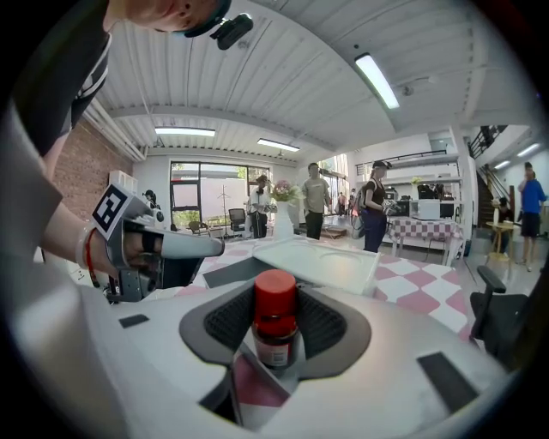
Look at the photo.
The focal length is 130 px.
Camera distance of the point at <230, 232> (metres)?
4.08

Looking at this photo, is the point at <187, 124> farther from the camera than the point at <315, 99>?
Yes

Given the point at <289, 154> and the point at <296, 243>, return the one closer to the camera.
point at <296, 243>

From where this photo was taken, how far away is the point at <359, 163> (metres)?
5.22

What distance is the point at <345, 152> from the camera at (metres)?
3.58

